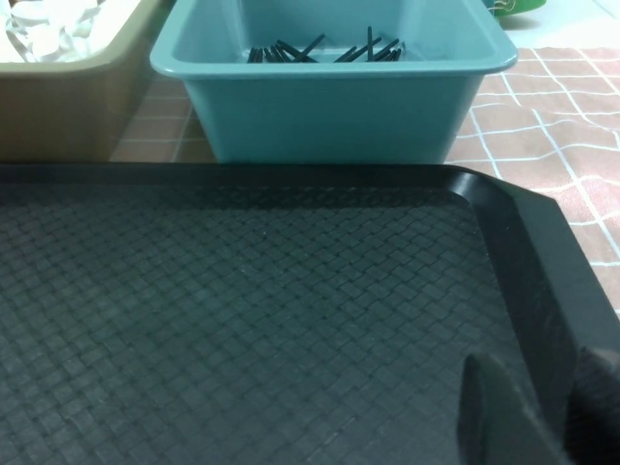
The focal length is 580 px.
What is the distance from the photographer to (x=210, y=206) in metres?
0.42

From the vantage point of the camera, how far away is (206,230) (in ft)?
1.28

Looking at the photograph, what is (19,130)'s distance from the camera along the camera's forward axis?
43.1 centimetres

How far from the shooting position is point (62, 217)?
400mm

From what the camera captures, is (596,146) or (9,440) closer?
(9,440)

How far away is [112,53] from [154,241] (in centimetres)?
13.0

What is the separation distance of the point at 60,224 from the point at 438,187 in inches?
10.63

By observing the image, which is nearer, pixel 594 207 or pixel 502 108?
pixel 594 207

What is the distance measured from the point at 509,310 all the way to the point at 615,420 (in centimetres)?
24.6

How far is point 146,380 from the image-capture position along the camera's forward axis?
0.28 meters

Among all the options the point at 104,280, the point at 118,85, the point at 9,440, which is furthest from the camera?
the point at 118,85

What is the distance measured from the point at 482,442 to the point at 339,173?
37.2 cm

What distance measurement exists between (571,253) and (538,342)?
0.07 metres

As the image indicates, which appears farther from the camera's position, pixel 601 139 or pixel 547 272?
pixel 601 139

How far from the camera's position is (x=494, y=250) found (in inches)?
14.77

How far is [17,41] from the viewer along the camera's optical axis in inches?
18.98

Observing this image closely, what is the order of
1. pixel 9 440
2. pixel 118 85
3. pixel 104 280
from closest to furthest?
pixel 9 440 < pixel 104 280 < pixel 118 85

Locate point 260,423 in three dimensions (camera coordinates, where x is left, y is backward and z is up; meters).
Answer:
(0.022, -0.264, -0.086)

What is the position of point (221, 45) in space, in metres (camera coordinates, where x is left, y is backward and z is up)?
(0.082, -0.552, 0.174)

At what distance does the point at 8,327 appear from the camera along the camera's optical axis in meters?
0.31

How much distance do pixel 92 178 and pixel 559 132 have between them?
0.39 meters

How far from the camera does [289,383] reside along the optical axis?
0.28 metres

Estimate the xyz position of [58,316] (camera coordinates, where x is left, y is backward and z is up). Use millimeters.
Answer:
(135, -320, -46)
